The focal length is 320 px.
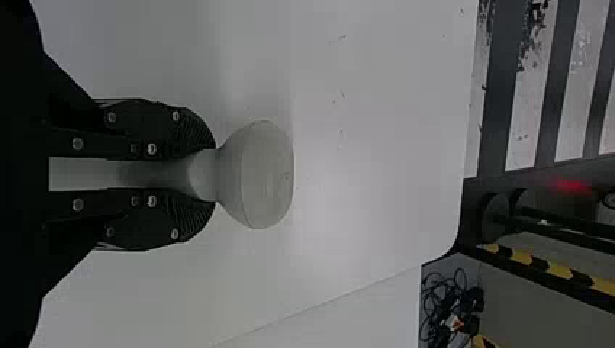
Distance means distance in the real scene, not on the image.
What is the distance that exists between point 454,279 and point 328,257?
188.8 cm

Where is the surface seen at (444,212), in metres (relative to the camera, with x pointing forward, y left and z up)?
(0.430, -0.181, -0.055)

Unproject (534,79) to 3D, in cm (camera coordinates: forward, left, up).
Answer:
(203.8, -144.9, 61.2)

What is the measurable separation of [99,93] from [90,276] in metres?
0.124

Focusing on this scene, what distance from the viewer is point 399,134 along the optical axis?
1.167 feet

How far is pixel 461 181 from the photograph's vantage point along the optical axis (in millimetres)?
439

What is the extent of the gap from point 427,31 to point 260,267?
31.1 centimetres

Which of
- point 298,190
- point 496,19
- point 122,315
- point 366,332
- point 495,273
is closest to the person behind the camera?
point 122,315

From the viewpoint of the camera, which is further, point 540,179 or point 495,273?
point 540,179

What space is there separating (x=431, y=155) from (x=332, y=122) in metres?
0.160

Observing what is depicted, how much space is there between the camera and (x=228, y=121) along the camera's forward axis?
24.8cm

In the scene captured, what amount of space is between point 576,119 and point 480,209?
1.402 m

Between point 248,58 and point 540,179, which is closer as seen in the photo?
point 248,58

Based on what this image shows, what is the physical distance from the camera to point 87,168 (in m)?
0.203

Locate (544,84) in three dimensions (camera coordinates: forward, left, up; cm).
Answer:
(212.5, -158.1, 59.9)

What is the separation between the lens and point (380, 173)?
0.350 meters

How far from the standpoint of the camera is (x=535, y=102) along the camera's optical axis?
2099 mm

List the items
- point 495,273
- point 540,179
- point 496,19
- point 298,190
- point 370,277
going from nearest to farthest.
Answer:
point 298,190 < point 370,277 < point 496,19 < point 495,273 < point 540,179

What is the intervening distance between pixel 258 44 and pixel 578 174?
11.267ft

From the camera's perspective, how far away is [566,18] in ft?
6.984

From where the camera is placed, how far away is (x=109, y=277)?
221mm

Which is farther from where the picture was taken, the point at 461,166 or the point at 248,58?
the point at 461,166

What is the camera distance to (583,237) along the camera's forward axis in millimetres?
1599
